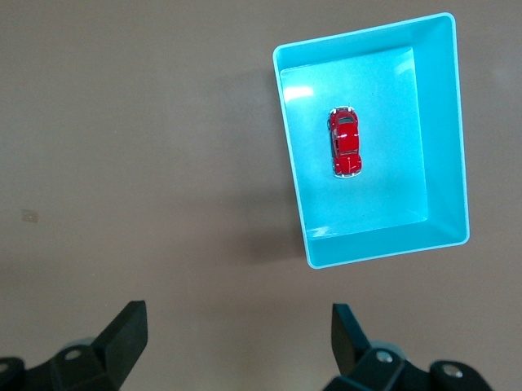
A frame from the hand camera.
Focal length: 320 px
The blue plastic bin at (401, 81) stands 8.9 cm high.
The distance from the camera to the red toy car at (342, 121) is 49.9 cm.
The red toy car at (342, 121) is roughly 4.2 cm across.
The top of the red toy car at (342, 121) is 3.6 cm above the table.
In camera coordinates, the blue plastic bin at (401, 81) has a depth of 51.7 cm.
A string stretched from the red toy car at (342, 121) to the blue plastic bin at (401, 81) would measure 12.7 cm.
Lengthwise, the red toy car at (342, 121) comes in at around 11.6 cm.
